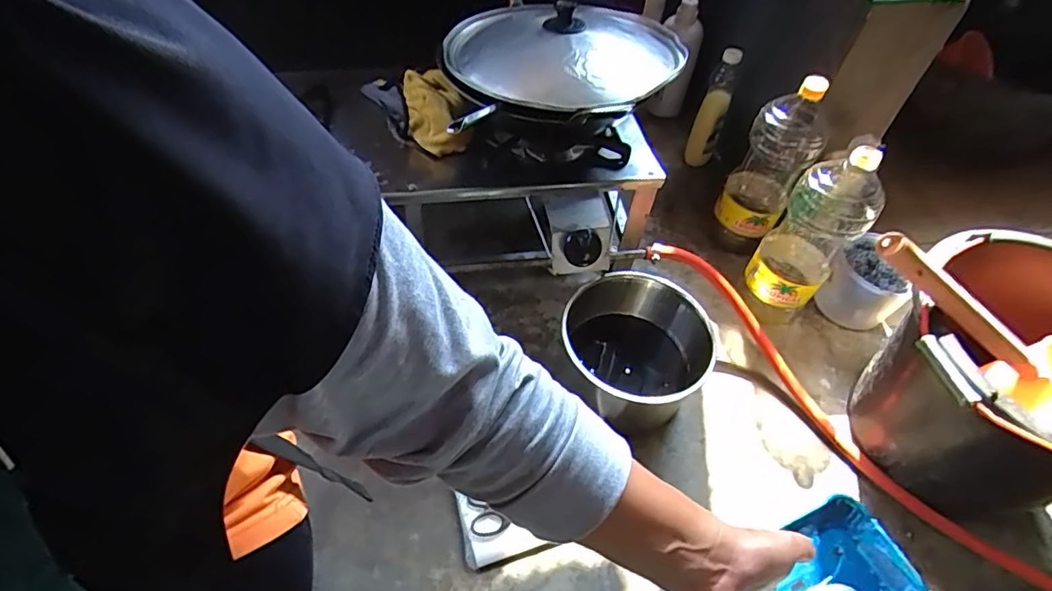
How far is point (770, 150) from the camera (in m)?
0.78
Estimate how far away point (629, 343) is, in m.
0.66
